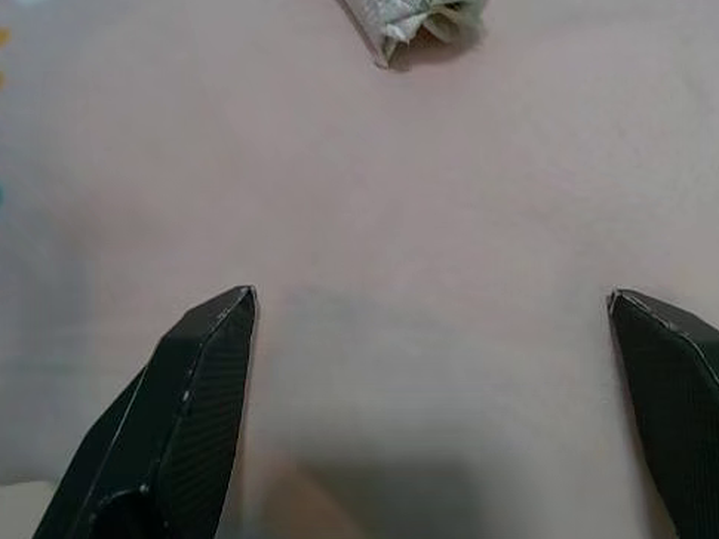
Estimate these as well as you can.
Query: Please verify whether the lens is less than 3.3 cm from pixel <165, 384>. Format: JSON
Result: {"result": false}
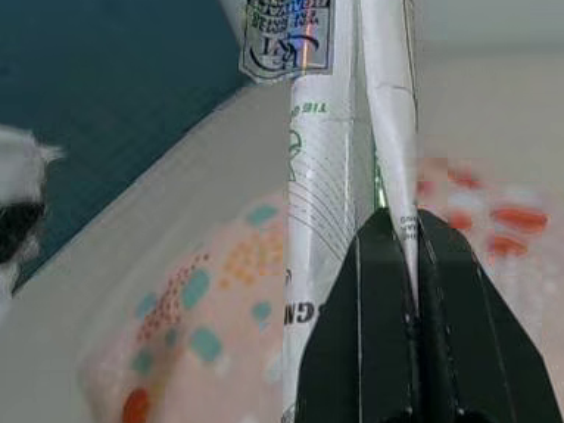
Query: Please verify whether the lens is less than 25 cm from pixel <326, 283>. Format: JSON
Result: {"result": true}
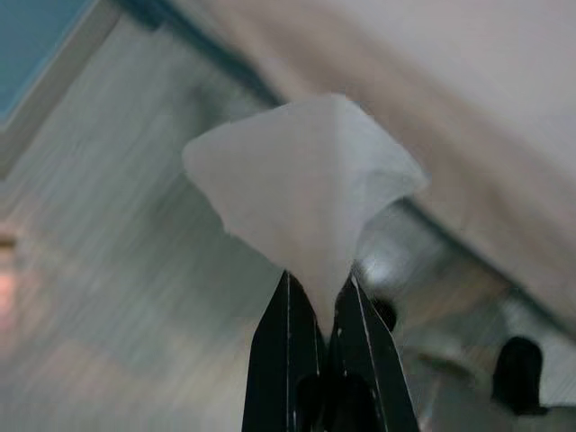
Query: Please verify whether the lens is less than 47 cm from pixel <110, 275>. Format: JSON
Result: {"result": false}
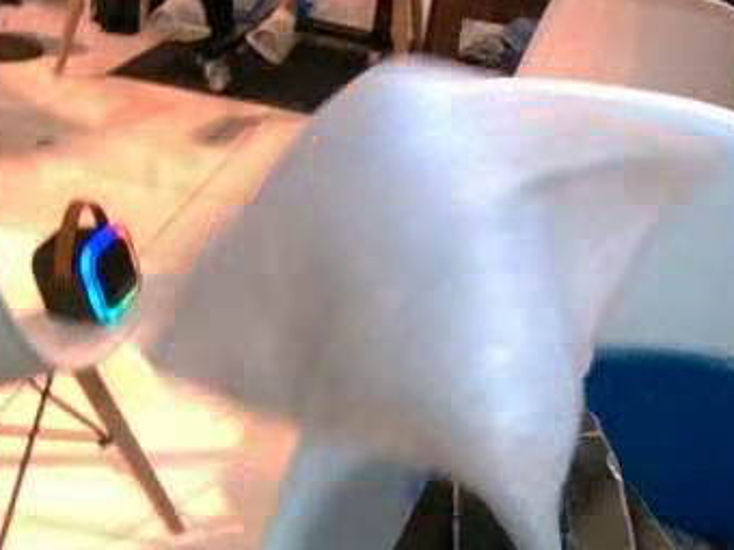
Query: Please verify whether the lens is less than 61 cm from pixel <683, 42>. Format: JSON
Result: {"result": false}
